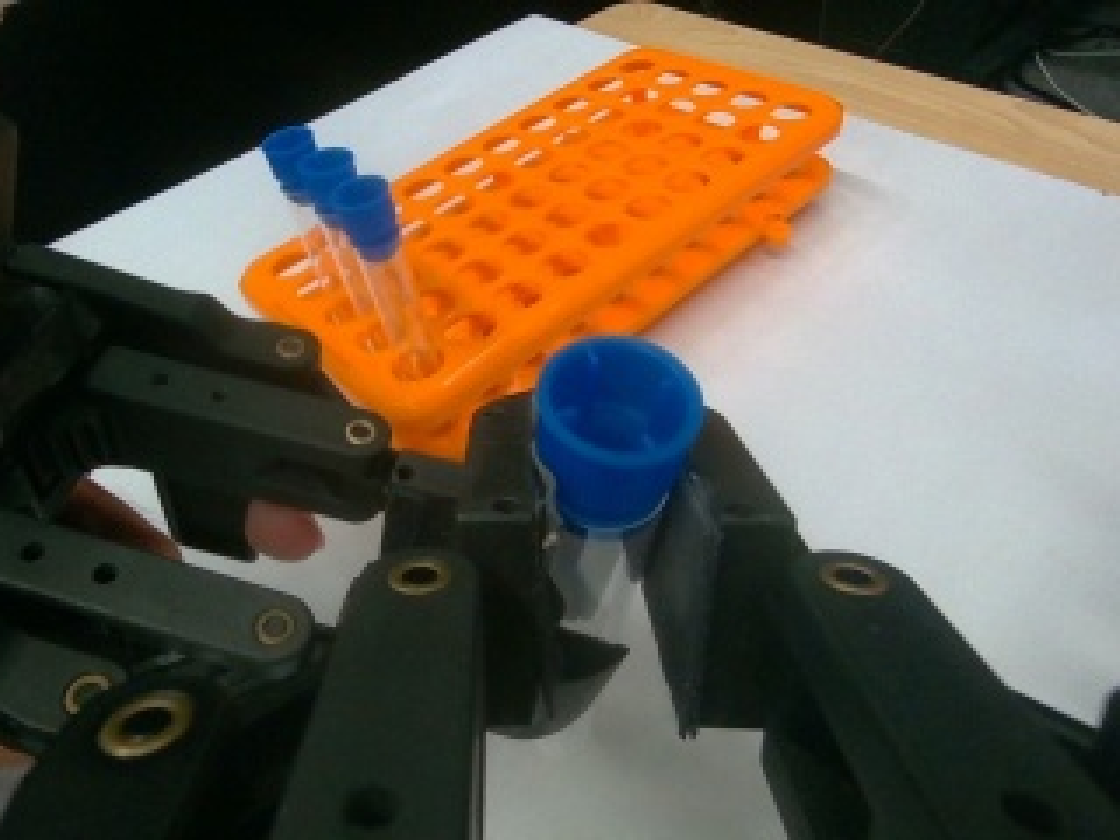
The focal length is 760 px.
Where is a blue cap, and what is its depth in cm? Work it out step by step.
Location: (617, 400)
Edges: (619, 337), (619, 530)
Size in pixels = 530 − 337 = 193 px
Physical size ≈ 2.2 cm
Depth = focal length × physical size / size in pixels = 760 × 2.2 / 193 = 8.7 cm
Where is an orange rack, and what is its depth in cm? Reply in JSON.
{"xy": [582, 215], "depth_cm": 30.2}
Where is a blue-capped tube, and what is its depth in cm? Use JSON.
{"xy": [365, 211], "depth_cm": 20.1}
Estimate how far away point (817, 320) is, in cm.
30.5
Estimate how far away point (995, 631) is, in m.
0.21
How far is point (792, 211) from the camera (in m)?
0.33
